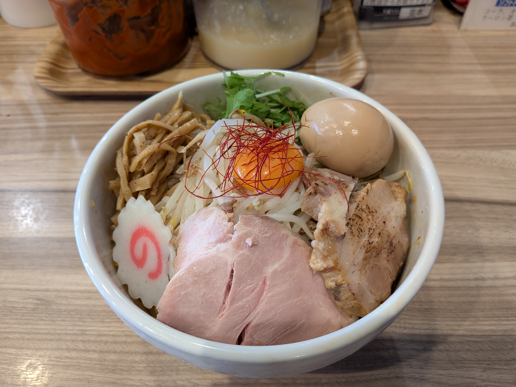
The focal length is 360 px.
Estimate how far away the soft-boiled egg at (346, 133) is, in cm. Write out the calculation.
Endpoints: (300, 138), (393, 139)
Actual span ≈ 5.7 cm
Apparent span = √((393 − 300)² + (139 − 138)²) = 93 px
Depth = focal length × actual span / apparent span = 360 × 5.7 / 93 = 22.1 cm
